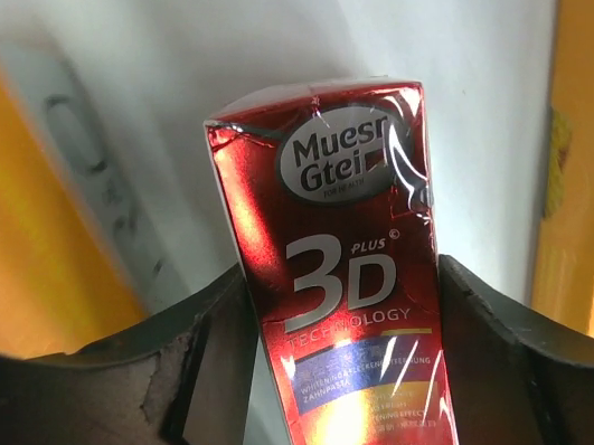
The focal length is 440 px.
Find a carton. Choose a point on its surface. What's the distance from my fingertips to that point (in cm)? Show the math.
Where the fingertips would meet: at (350, 265), depth: about 14.9 cm
Carton: at (352, 277), depth: about 12.3 cm
Forward = object depth - fingertip depth = 12.3 - 14.9 = -2.6 cm
Right of the fingertips: about 0.1 cm
Down from the fingertips: about 0.0 cm
Straight-line distance = sqrt(forward^2 + right^2 + down^2) = sqrt((-2.6)^2 + 0.1^2 + 0.0^2) = 2.6 cm
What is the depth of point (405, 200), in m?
0.119
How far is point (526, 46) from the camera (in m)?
0.179
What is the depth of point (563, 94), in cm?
17.8
